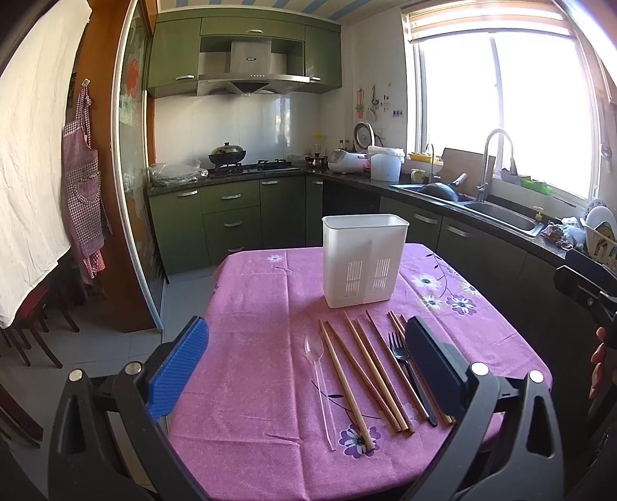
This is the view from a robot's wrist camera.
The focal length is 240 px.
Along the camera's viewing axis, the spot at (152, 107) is 58.5 inches out.
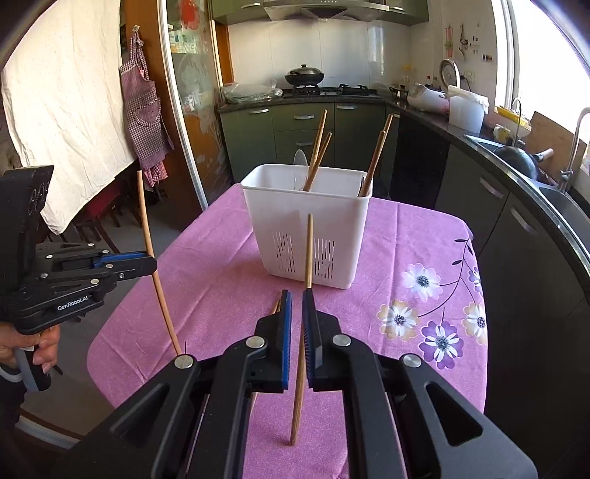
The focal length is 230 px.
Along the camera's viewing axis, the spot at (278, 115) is 58.7 inches out.
